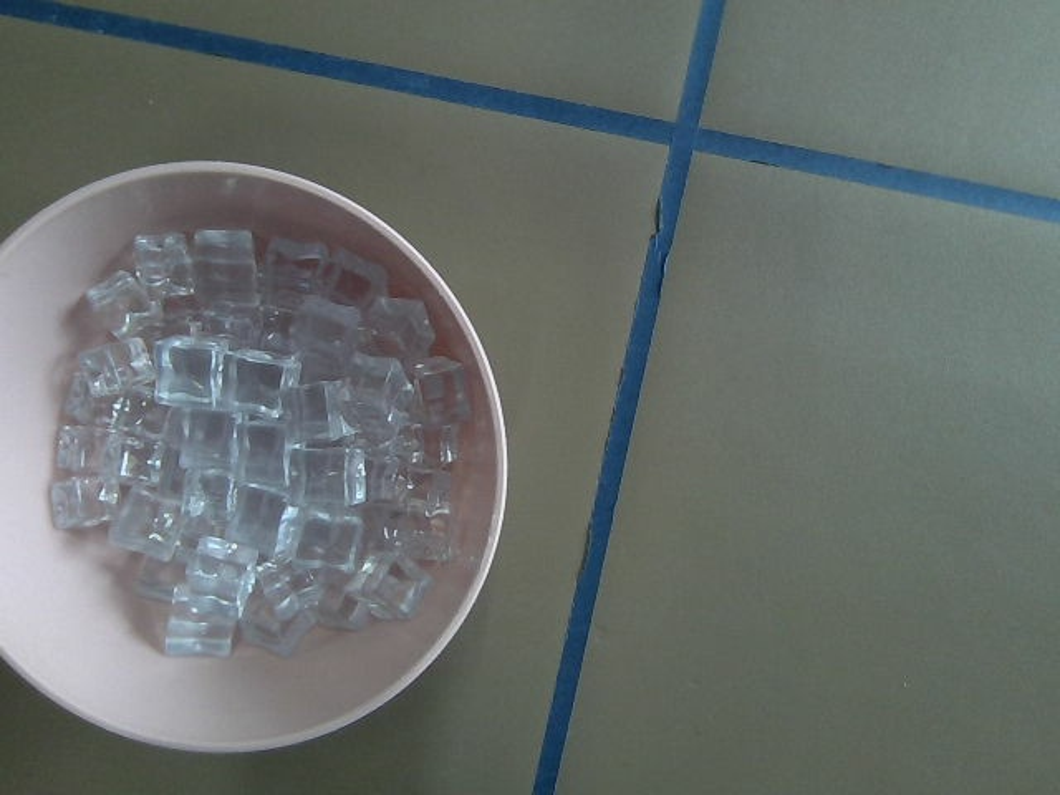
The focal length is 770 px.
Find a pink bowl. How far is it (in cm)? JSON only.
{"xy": [78, 636], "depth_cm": 29.1}
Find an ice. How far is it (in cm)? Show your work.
Location: (116, 365)
Edge pixels: (87, 377), (150, 356)
Size in the image = sqrt((150 - 87)^2 + (377 - 356)^2) = 66 px
Real size: about 2.7 cm
Distance = focal length * real size / size in the image = 770 * 2.7 / 66 = 31.5 cm
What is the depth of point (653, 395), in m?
0.35
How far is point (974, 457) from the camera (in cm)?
34.6
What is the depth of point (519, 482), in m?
0.35
